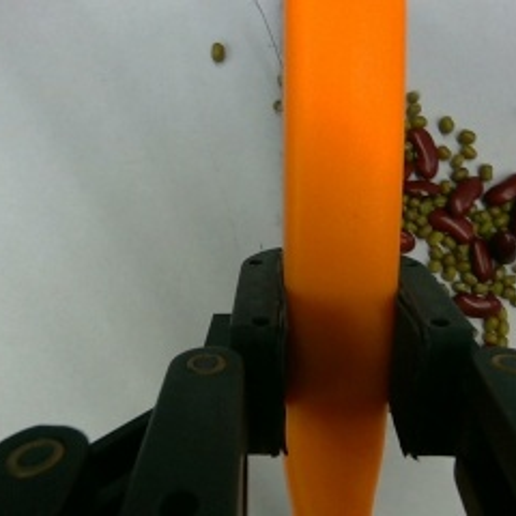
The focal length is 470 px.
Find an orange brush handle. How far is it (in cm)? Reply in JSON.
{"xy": [342, 35], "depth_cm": 7.5}
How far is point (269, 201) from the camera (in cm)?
15.7
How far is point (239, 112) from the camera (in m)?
0.155
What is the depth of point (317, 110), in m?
0.077
